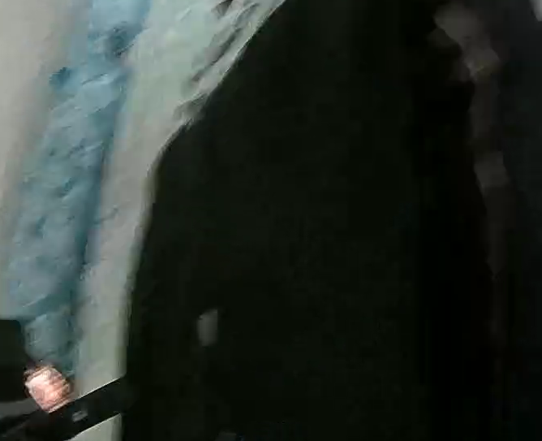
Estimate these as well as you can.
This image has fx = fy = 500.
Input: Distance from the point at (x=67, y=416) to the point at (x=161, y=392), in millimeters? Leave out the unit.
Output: 69
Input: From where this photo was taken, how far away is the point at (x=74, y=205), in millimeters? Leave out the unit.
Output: 913
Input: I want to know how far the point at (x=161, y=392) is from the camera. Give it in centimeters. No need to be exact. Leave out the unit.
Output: 26
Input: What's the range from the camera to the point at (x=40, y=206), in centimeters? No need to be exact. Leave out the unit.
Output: 96
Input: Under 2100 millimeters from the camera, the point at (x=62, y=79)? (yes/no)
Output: Yes
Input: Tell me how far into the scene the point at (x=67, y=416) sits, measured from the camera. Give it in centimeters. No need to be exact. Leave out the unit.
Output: 27
